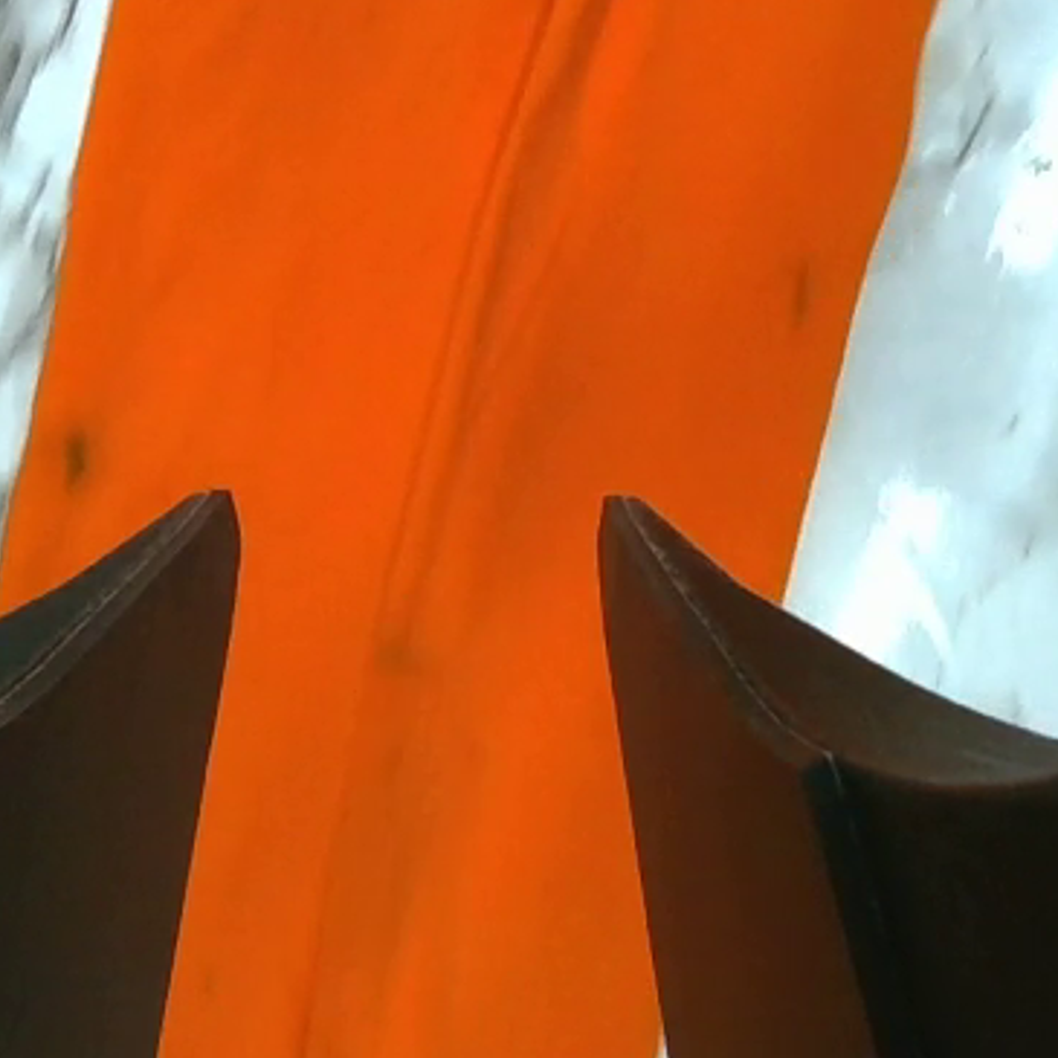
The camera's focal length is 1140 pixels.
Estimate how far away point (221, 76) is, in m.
0.29
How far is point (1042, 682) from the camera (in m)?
0.27
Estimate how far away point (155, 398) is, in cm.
29.6
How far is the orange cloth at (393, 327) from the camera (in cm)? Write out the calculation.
Real span: about 19.9 cm
Edge pixels: (64, 260), (825, 415)
Apparent span = sqrt((825 - 64)^2 + (415 - 260)^2) = 777 px
Depth = focal length * real span / apparent span = 1140 * 19.9 / 777 = 29.2 cm
